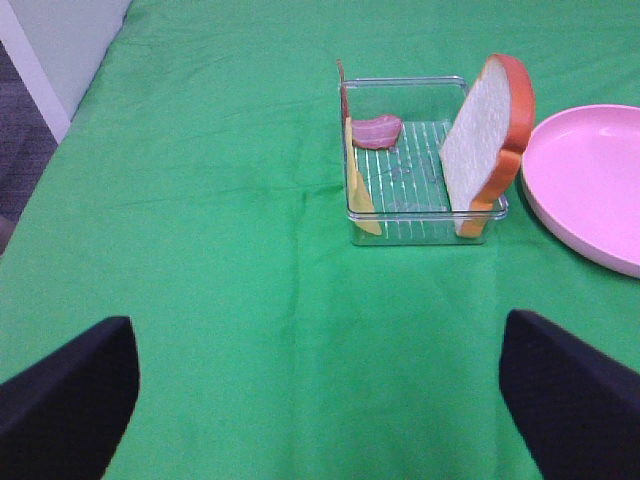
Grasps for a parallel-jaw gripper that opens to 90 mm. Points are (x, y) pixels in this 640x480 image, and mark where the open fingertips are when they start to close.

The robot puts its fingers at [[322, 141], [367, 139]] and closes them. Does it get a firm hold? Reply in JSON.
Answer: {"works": true}

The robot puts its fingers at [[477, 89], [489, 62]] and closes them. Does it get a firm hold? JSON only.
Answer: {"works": false, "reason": "slips"}

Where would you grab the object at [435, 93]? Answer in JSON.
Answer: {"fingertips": [[328, 144], [362, 140]]}

